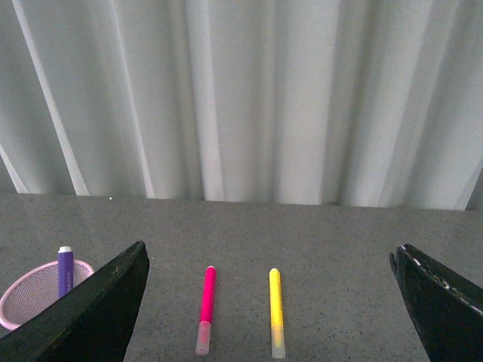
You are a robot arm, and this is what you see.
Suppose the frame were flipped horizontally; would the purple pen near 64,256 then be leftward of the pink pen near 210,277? no
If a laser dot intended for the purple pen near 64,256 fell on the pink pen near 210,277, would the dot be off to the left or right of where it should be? right
